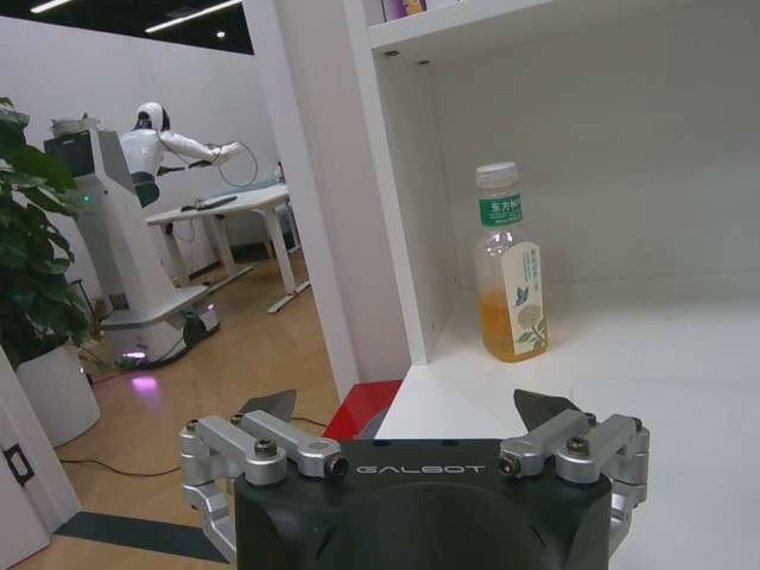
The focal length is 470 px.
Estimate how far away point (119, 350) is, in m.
2.63
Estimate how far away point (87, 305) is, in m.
3.34
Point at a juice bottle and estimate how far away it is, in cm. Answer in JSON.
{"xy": [507, 260], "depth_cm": 46.0}
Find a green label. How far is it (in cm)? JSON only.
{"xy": [496, 210], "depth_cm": 45.8}
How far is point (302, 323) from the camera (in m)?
2.83
